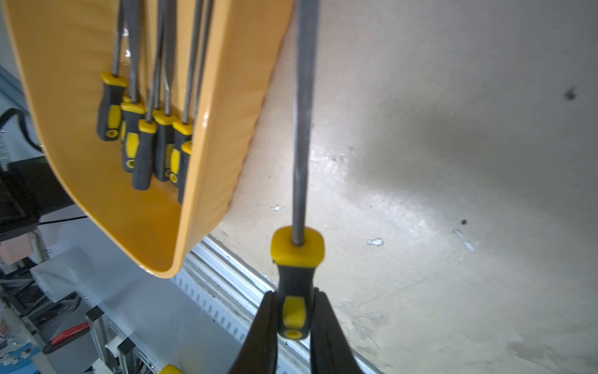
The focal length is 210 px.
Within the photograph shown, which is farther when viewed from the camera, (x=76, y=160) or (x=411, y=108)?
(x=76, y=160)

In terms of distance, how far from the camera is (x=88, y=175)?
0.20 meters

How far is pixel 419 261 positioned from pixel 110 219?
0.833ft

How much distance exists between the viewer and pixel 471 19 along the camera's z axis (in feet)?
0.30

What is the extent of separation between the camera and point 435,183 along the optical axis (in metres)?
0.12

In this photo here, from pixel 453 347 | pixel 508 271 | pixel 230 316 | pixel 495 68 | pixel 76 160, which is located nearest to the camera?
pixel 495 68

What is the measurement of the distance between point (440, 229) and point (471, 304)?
0.174 feet

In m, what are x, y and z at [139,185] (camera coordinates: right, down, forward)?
(-0.147, -0.001, 0.191)

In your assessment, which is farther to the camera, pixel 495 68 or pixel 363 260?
pixel 363 260

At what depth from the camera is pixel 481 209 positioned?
0.12m

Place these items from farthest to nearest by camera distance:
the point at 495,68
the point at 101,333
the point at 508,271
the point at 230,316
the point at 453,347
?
the point at 101,333, the point at 230,316, the point at 453,347, the point at 508,271, the point at 495,68

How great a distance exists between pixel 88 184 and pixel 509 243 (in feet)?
1.05

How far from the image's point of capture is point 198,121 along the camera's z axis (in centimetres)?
9.0

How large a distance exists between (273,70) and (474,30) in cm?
10.2

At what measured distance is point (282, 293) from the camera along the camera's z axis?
0.245 ft

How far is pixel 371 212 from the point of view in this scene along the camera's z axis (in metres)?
0.14

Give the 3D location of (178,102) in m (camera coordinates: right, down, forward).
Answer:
(-0.102, -0.066, 0.175)

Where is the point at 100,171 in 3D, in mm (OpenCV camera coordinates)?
(-193, -14, 201)

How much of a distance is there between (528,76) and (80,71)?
0.941 feet

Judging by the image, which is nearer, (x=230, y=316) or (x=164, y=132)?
(x=164, y=132)

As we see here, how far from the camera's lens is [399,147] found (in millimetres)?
121

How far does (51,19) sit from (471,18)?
9.86 inches

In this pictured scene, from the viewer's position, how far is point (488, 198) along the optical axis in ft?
0.37
